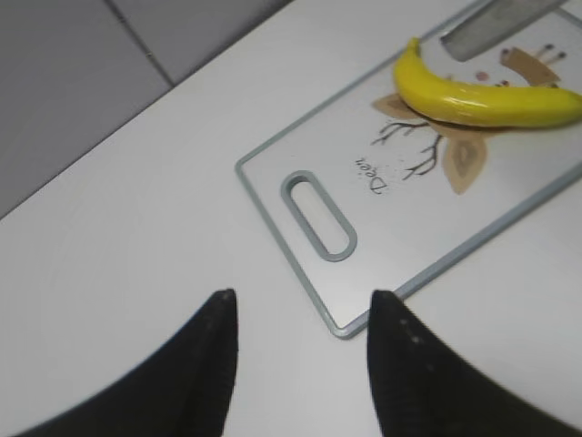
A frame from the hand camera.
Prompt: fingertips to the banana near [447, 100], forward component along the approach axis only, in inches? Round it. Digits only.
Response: 12

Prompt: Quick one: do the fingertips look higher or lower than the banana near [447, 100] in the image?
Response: lower

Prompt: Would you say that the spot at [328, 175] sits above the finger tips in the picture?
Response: yes

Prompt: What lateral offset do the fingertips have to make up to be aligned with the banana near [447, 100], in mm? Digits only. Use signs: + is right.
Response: +137

